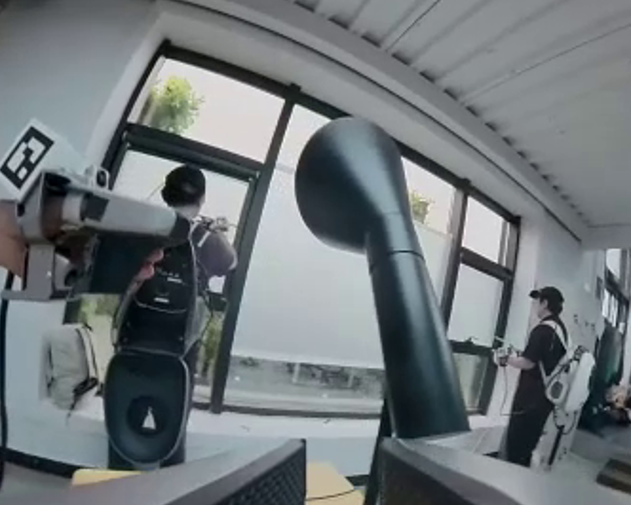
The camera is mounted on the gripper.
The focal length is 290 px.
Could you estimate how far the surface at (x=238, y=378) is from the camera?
1.72 metres
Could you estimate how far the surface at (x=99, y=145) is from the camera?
1.37 metres
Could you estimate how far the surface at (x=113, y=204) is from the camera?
0.21 metres
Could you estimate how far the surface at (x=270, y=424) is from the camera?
1.59 metres
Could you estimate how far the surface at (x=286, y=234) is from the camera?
1.90 metres
